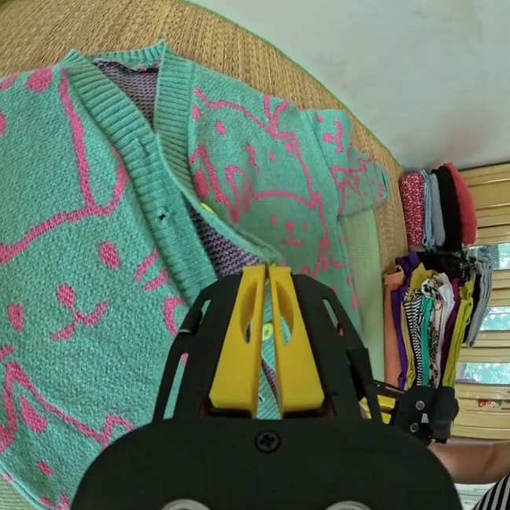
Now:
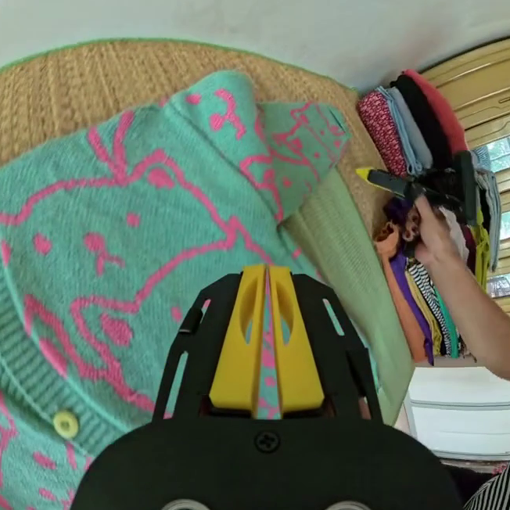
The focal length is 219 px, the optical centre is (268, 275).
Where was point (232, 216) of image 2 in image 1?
[318, 192]
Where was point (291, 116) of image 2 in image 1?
[357, 161]
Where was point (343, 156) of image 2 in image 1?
[380, 206]
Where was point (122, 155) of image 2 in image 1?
[276, 121]
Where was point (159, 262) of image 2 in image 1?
[276, 187]
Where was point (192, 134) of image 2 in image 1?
[313, 136]
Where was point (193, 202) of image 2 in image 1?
[302, 171]
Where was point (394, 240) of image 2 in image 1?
[400, 278]
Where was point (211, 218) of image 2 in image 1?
[308, 185]
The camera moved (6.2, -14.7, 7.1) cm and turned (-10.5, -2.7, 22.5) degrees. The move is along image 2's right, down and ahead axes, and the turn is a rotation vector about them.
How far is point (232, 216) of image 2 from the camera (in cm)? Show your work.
In image 1: (318, 192)
Lens distortion: too large to triangulate
Estimated depth ≈ 21.7 cm
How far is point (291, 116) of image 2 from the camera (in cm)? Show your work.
In image 1: (357, 161)
Lens distortion: too large to triangulate
Estimated depth ≈ 33.5 cm
